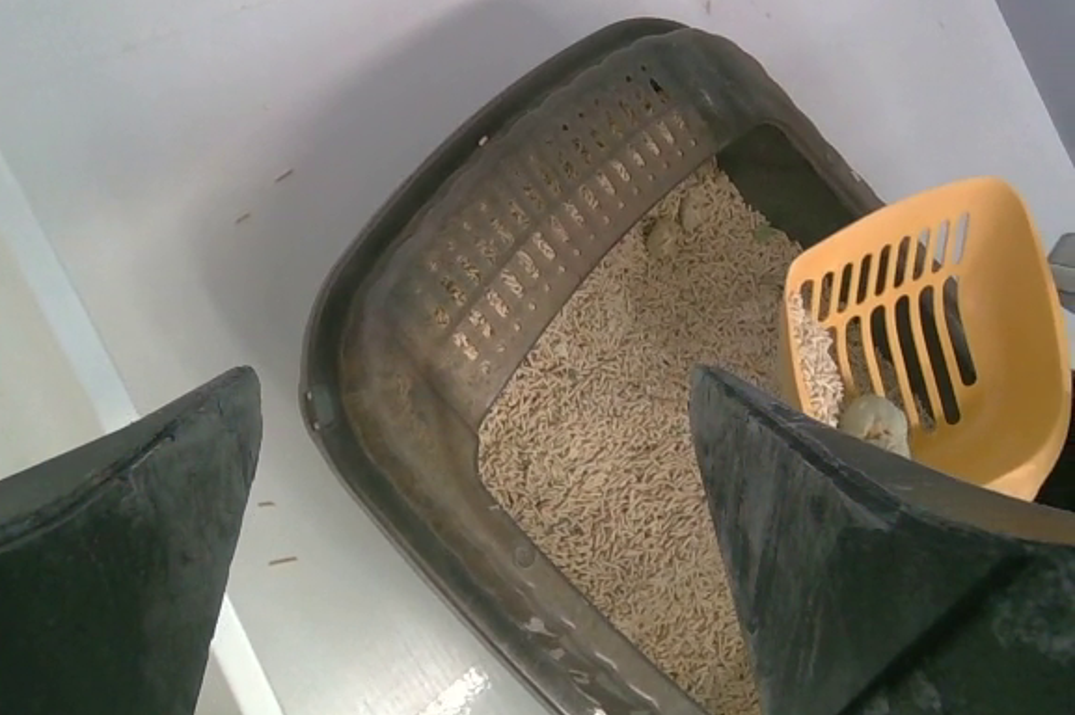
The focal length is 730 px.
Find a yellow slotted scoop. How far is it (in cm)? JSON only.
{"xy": [932, 293], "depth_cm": 26.1}
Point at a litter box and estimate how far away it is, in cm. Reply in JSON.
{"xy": [438, 298], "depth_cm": 24.9}
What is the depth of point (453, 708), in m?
0.301
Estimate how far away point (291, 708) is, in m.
0.275
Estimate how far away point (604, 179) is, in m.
0.290
